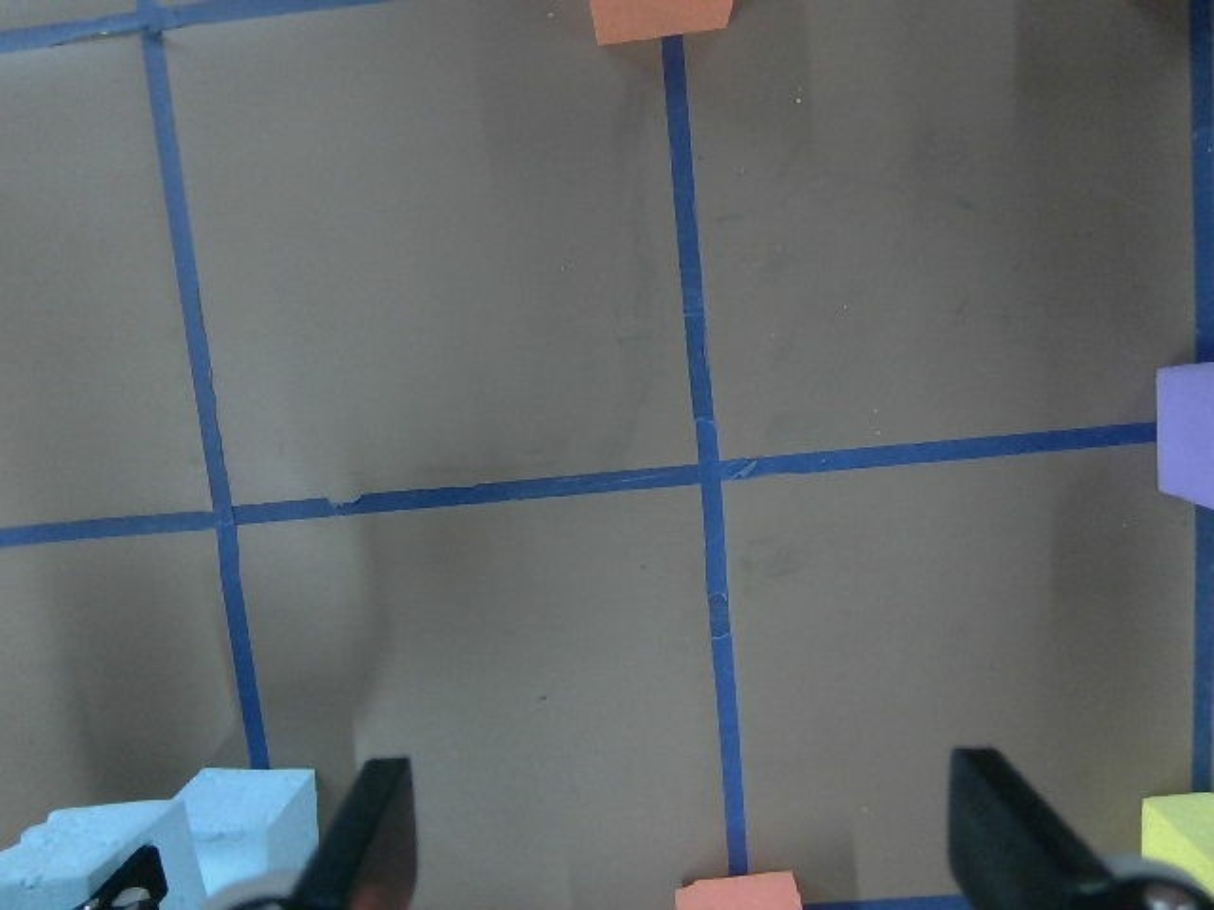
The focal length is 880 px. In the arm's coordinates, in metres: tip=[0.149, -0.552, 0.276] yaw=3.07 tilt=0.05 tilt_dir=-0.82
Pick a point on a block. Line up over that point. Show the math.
Block: at (251, 816)
Going straight down, the gripper lands at: (657, 527)
Gap right in the image ≈ -0.196 m
Gap up in the image ≈ -0.131 m
Image right, in the arm's axes = (cos(yaw), sin(yaw)) = (cos(3.07), sin(3.07)) = (-0.997, 0.072)
Image up, in the arm's axes = (-sin(yaw), cos(yaw)) = (-0.072, -0.997)
Move = gap right × image right + gap up × image up = -0.196 × (-0.997, 0.072) + (-0.131) × (-0.072, -0.997) = (0.205, 0.116) m
New position = tip + move = (0.149, -0.552) + (0.205, 0.116) = (0.354, -0.436) m
Length of the move = √(0.205² + 0.116²) = 0.236 m
Already lined up (within 0.02 m)? 0.236 ≥ 0.02, so no
